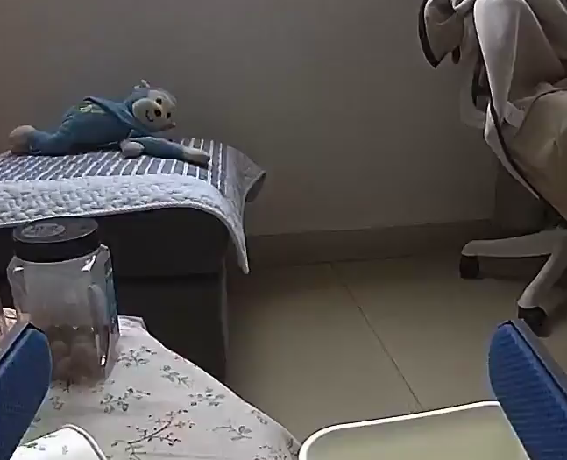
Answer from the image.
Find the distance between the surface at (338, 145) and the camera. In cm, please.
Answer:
Roughly 143.8 centimetres
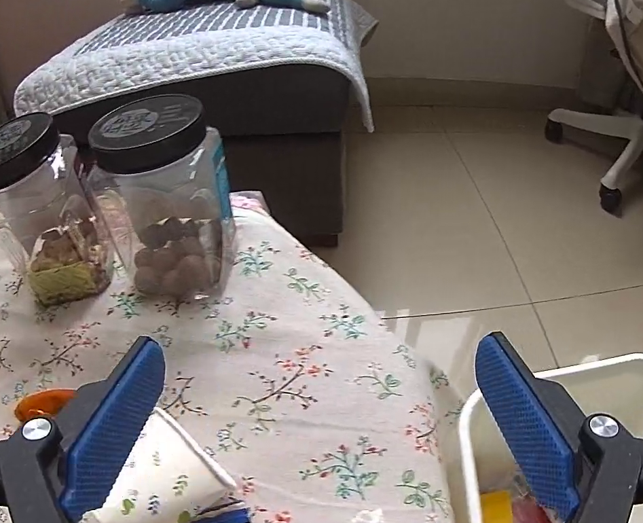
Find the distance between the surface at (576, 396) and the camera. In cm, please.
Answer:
Roughly 30.1 centimetres
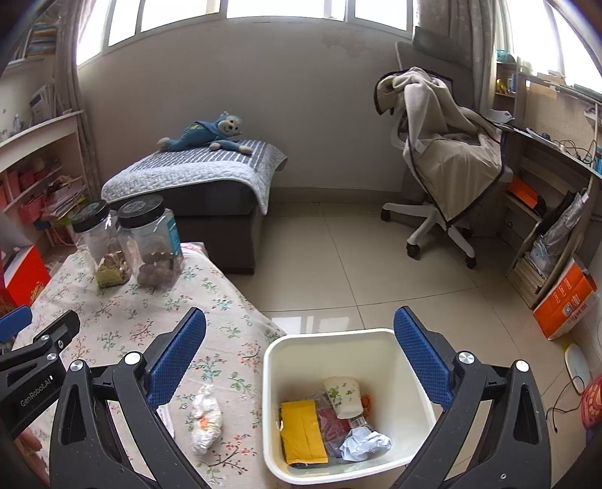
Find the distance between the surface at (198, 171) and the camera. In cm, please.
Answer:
Roughly 58.1 centimetres
